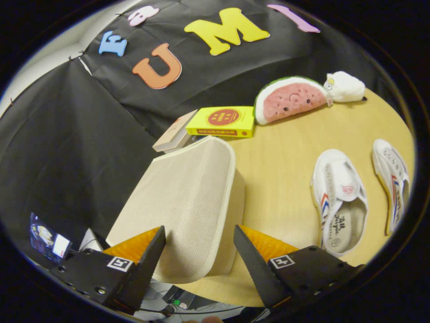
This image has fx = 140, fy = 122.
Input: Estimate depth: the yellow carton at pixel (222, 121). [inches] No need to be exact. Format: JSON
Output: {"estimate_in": 20}
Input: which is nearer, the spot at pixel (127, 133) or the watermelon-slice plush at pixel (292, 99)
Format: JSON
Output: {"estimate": "watermelon-slice plush at pixel (292, 99)"}
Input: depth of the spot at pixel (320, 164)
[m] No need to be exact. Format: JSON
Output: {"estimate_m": 0.24}
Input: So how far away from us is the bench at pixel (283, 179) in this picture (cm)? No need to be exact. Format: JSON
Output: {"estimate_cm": 29}
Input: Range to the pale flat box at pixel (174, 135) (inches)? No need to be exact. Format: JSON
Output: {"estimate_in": 22}
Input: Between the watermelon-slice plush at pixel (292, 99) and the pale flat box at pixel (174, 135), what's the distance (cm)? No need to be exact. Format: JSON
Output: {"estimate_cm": 48}
